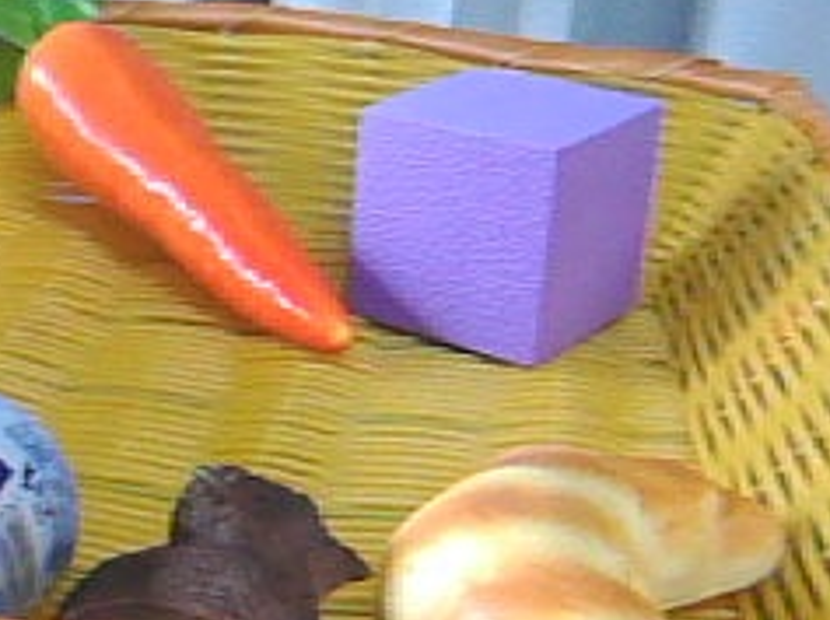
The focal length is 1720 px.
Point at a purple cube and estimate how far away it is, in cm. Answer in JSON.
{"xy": [502, 194], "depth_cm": 44.1}
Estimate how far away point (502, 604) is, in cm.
29.6
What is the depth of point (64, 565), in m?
0.315
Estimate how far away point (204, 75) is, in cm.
54.5
